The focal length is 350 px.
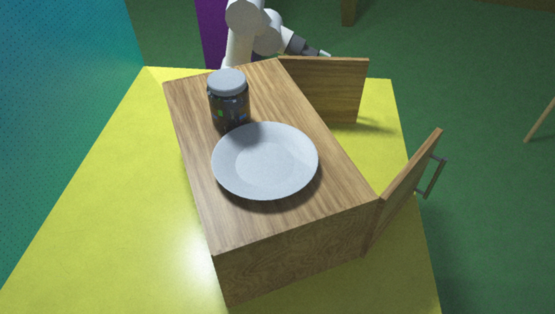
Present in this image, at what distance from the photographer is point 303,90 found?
963 mm

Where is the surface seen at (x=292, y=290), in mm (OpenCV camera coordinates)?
(30, 270, 703)

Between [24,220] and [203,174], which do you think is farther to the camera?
[24,220]

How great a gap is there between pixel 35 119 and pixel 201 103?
14.41 inches

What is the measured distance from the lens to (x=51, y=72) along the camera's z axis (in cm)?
80.5

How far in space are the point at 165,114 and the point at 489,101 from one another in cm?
214.5

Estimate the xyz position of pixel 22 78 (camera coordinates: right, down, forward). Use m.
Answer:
(-0.530, -0.163, 0.724)

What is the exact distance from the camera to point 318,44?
280.5 centimetres

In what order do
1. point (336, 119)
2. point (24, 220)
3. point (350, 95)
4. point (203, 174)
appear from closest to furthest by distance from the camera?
point (203, 174)
point (24, 220)
point (350, 95)
point (336, 119)

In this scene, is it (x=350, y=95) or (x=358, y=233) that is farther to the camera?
(x=350, y=95)

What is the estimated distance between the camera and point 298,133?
674 millimetres

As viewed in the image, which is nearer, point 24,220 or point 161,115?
point 24,220

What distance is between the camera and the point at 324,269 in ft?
2.384

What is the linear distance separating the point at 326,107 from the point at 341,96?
57 mm

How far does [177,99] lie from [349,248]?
489 millimetres

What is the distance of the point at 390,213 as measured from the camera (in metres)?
0.712

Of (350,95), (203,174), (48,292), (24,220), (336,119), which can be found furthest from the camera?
(336,119)

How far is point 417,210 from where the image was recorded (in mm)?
833

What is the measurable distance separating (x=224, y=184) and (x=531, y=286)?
1.527 meters

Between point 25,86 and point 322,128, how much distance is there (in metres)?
0.629

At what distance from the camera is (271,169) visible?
63.2cm

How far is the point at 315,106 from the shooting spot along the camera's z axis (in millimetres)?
1003

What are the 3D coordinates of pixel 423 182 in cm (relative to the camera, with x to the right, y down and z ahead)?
(76.7, 13.6, 183.5)
